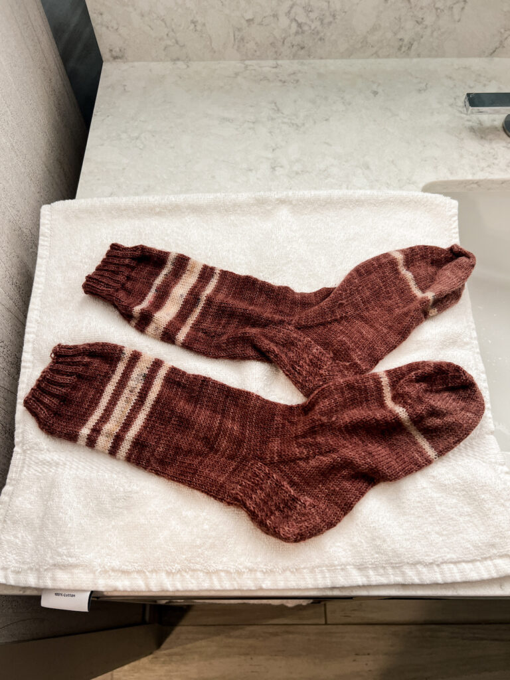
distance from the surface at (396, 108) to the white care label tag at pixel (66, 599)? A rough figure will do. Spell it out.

Fifty-two centimetres

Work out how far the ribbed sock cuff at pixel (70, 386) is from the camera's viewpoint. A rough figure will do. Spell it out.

Fifty-one centimetres

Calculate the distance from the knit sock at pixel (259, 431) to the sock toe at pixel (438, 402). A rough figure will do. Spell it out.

Thirteen centimetres

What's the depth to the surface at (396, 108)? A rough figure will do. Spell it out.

Sixty-four centimetres

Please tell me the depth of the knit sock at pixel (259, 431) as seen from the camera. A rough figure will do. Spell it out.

Forty-nine centimetres

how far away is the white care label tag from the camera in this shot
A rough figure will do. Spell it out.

Forty-six centimetres

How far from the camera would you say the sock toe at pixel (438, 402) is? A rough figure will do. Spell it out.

Forty-nine centimetres

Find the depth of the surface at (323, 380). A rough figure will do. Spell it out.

Fifty centimetres

